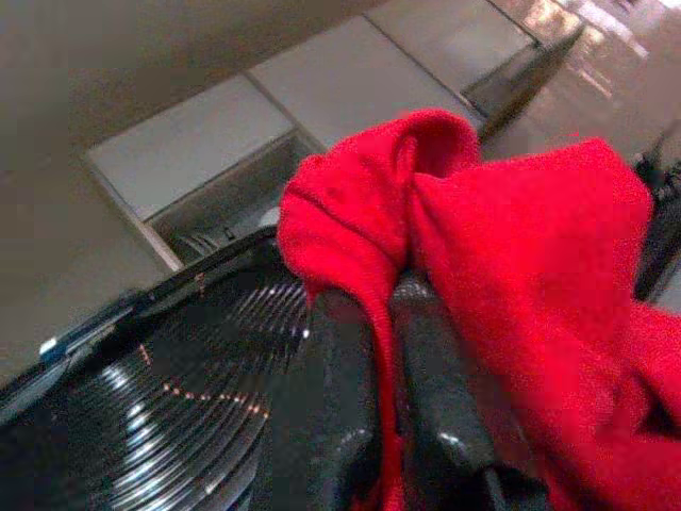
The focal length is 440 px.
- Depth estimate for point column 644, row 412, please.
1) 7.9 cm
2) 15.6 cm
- 1) 7.9 cm
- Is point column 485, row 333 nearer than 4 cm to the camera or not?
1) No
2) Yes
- 1) No
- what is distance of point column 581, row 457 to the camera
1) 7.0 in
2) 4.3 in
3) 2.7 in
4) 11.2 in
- 3) 2.7 in
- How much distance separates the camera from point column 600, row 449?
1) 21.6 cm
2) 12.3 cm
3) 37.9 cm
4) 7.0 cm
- 4) 7.0 cm
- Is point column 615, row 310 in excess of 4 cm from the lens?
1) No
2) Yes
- 2) Yes
